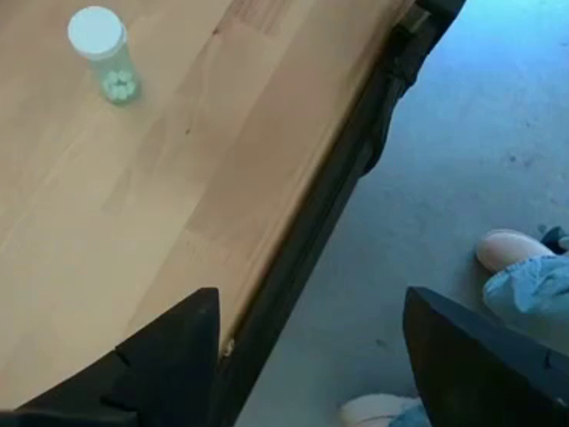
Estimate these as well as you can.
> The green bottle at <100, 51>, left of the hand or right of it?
left
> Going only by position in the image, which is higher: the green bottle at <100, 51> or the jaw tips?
the green bottle at <100, 51>
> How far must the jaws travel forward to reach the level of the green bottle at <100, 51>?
16.1 centimetres
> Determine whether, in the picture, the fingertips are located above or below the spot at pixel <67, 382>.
above
